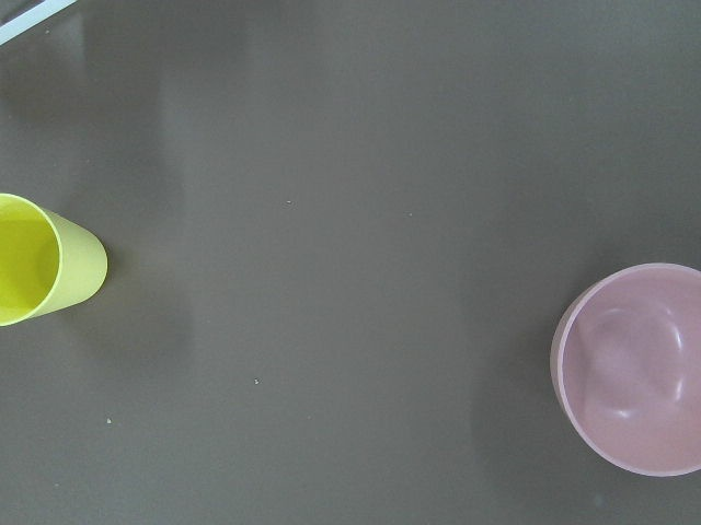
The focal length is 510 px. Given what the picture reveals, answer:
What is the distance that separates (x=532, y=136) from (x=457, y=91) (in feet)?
0.213

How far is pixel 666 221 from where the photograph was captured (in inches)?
14.86

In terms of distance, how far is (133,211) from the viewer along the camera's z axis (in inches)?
14.31

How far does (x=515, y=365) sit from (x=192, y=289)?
0.782ft

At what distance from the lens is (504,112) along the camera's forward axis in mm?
376

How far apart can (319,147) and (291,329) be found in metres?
0.134

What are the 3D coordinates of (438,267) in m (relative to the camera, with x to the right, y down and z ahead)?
(0.063, 0.001, 0.369)

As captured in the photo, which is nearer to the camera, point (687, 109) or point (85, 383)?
point (85, 383)

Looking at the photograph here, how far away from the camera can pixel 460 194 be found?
1.221 feet

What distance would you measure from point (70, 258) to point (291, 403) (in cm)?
17.1

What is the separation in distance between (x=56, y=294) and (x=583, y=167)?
36.1 centimetres

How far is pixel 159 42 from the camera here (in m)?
0.370

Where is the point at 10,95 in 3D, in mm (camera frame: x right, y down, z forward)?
(-245, -122, 364)

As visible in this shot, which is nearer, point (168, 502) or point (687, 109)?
point (168, 502)

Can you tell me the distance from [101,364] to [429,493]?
250 mm

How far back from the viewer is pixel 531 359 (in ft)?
1.212

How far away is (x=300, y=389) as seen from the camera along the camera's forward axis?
0.362 metres

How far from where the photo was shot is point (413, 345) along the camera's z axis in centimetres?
36.6

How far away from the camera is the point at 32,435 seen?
1.165ft

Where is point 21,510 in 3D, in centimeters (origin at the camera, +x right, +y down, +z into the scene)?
(-23.0, 17.1, 35.3)
